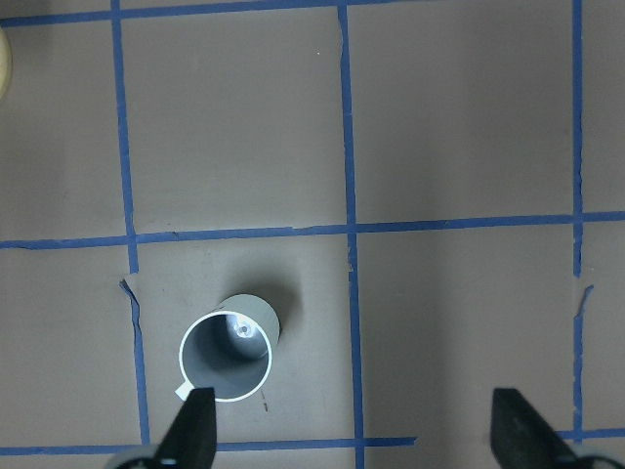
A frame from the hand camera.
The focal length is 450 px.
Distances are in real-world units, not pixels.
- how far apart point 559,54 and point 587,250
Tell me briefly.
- Between point 559,54 and point 587,250, the distance is 21 centimeters.
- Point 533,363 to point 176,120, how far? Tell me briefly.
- Point 533,363 and point 176,120 sit about 47 centimeters from each other.
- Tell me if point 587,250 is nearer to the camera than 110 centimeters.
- yes
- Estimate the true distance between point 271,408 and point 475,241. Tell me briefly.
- The estimated distance from point 475,241 to point 271,408 is 29 centimeters.
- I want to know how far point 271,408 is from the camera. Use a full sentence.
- From the viewpoint of this photo, point 271,408 is 51 centimeters away.
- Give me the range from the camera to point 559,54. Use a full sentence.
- From the viewpoint of this photo, point 559,54 is 47 centimeters away.
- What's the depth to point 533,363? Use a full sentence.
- From where the picture was taken, point 533,363 is about 49 centimeters away.
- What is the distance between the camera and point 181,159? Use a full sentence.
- From the viewpoint of this photo, point 181,159 is 49 centimeters away.
